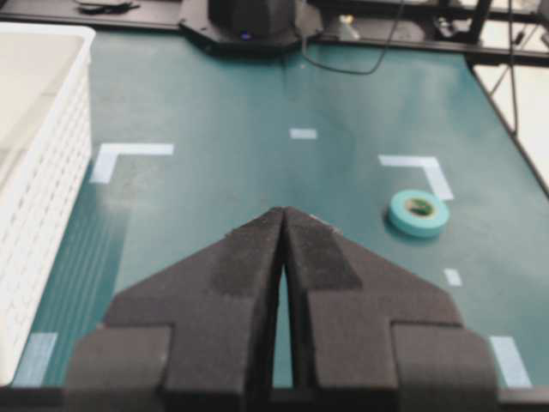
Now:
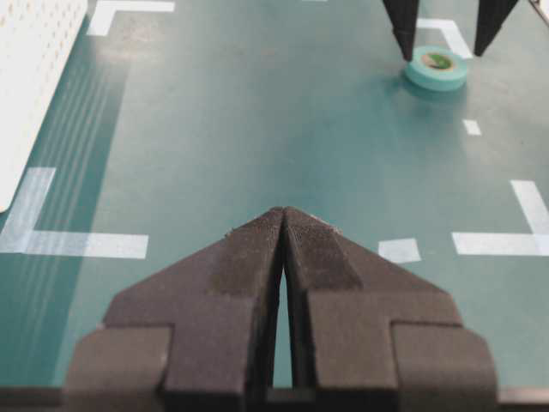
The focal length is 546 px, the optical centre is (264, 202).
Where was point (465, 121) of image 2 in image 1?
[446, 270]
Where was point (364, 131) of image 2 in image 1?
hidden
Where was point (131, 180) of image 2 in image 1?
hidden
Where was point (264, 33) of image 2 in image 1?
[257, 176]
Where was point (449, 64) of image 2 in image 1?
[431, 209]
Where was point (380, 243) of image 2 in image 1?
hidden
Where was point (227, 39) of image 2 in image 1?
[222, 184]
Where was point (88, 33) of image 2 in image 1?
[91, 180]
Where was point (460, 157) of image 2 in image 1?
hidden
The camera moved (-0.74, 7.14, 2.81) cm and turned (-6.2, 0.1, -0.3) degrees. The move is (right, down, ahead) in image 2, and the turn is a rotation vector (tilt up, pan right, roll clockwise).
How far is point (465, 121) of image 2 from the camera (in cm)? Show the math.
In image 1: (446, 270)
Lens distortion: small
With the camera's turn undone = (446, 270) rotated by (6.2, -0.1, 0.3) degrees = (443, 211)
Parallax in y = 211 - 121 = 90 px
Pixels from centre = 211 - 202 = 9 px
Depth = (focal length * move down - pixels from centre * move ahead) / parallax = (546 * 7.14 - 9 * 2.81) / 90 = (3898.44 - 25.29) / 90 = 3873.15 / 90 = 43.0 cm
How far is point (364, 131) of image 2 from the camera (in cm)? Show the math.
In image 1: hidden, so can't triangulate
Depth ~ 40.9 cm
